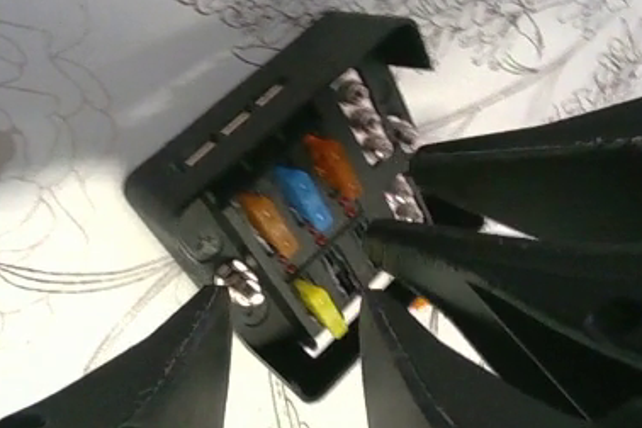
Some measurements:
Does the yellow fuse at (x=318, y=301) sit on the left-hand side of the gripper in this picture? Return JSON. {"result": false}
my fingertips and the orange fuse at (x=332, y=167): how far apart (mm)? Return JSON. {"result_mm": 47}
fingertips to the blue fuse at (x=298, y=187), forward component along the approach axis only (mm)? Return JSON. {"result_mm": 37}
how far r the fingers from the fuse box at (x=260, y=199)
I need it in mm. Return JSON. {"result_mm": 33}
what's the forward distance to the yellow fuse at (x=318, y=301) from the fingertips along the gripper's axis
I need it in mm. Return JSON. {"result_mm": 23}
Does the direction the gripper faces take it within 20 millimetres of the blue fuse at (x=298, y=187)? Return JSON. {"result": true}
